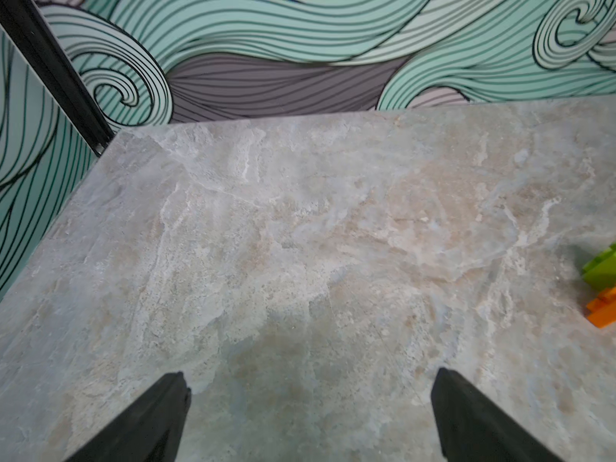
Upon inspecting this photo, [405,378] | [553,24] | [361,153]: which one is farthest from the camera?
[553,24]

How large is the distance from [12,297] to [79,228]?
76 millimetres

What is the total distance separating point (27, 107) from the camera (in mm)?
322

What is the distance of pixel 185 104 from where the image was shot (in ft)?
1.353

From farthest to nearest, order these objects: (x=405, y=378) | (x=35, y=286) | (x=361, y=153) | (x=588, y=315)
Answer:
(x=361, y=153)
(x=35, y=286)
(x=588, y=315)
(x=405, y=378)

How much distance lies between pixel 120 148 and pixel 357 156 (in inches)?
12.79

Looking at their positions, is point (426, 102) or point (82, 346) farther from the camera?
point (426, 102)

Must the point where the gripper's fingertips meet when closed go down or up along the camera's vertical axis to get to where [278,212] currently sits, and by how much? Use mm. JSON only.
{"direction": "up", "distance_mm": 70}

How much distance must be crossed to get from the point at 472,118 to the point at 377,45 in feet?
0.557

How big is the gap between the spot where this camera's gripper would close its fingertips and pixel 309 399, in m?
0.092

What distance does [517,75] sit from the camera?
417 millimetres

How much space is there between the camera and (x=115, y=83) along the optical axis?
38.4cm

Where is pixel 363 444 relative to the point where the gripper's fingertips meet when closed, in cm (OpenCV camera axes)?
(3.3, 6.9, 6.0)

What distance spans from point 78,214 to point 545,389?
1.449 feet

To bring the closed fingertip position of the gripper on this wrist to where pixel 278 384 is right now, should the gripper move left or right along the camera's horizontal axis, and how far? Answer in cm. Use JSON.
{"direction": "left", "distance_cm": 2.1}

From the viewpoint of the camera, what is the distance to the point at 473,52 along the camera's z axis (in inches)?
15.49

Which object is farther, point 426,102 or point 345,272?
point 426,102

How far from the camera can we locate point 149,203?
29.4 centimetres

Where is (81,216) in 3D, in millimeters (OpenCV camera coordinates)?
(-249, -14, 285)

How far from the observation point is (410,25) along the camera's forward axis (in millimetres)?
366

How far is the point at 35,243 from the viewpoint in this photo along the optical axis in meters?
0.318

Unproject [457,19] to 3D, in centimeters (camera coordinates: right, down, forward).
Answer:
(20.9, -27.6, 36.6)

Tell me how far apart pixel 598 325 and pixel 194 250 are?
33.4cm

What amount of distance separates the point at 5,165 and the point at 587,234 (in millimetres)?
609

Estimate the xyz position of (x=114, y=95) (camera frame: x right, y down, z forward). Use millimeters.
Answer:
(-293, -191, 395)

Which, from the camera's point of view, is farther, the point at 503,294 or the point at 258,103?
the point at 258,103

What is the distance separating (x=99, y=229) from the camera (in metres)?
0.272
